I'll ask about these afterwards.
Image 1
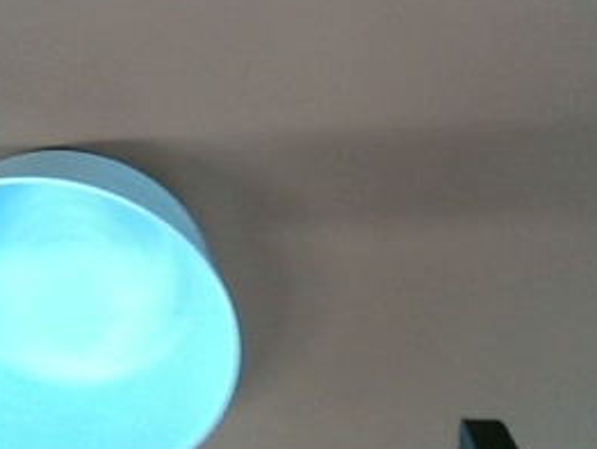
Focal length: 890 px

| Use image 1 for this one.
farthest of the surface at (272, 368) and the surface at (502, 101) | The surface at (272, 368). |
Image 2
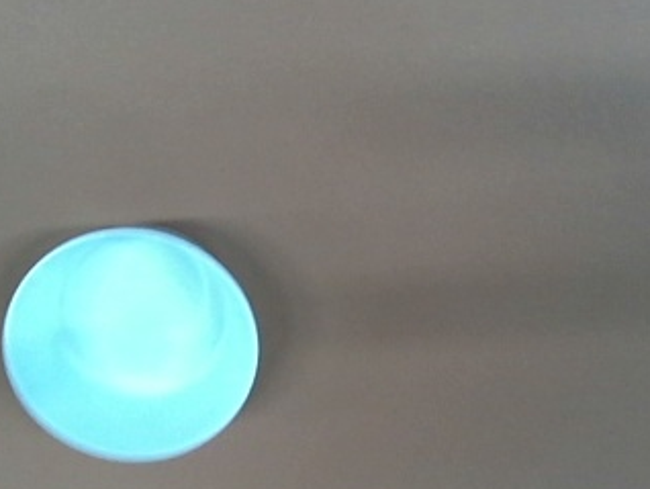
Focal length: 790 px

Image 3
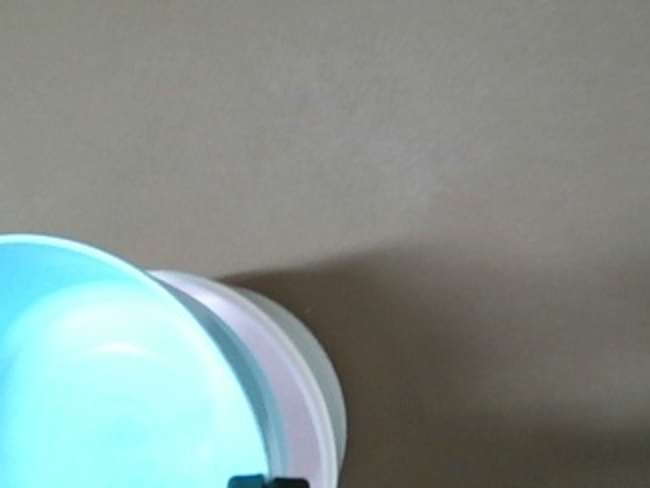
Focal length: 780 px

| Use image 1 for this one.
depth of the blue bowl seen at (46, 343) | 325mm. |
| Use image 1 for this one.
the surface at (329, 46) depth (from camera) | 279mm. |
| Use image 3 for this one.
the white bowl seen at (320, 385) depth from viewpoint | 268mm. |
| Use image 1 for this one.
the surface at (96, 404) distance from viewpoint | 327mm. |
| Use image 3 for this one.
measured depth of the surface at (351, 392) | 288mm. |
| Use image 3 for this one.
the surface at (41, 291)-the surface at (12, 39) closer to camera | The surface at (41, 291). |
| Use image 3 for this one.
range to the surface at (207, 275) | 306mm. |
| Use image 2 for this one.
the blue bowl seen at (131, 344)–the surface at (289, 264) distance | 94mm. |
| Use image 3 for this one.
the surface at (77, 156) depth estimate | 324mm. |
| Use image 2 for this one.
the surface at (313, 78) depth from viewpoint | 387mm. |
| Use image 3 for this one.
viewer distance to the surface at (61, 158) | 327mm. |
